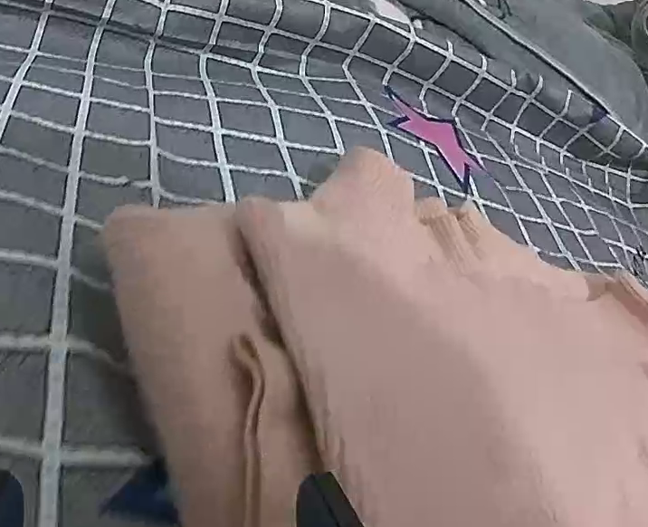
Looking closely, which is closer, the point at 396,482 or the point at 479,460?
the point at 396,482

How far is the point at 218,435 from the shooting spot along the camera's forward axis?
0.148 metres

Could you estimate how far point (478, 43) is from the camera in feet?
1.712

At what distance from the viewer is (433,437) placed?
0.560ft

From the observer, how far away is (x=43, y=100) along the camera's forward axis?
28.0 cm

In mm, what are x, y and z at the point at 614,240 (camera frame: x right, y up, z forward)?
(298, 32, 510)

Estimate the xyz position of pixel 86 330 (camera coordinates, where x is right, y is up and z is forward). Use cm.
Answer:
(-8.1, -2.3, 17.8)

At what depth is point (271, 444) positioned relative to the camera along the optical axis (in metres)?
0.148

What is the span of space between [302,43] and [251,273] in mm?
303

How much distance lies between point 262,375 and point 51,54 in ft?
1.028

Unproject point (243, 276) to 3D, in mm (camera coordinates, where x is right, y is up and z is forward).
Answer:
(-28, -5, 190)

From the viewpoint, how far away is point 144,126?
30.6 cm

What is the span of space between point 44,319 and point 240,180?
0.153 metres

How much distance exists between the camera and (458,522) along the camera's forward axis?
151mm

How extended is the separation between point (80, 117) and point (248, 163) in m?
0.100

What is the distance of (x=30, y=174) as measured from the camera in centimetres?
22.9

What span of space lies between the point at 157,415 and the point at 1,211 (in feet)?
0.395

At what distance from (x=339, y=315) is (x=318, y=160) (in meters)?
0.182

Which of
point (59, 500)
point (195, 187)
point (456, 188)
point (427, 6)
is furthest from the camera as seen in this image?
point (427, 6)

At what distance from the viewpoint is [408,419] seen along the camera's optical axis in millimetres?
171

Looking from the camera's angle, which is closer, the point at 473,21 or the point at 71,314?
the point at 71,314

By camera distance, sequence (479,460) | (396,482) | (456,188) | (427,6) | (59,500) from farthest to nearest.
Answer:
(427,6), (456,188), (479,460), (396,482), (59,500)

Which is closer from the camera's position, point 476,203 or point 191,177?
point 191,177
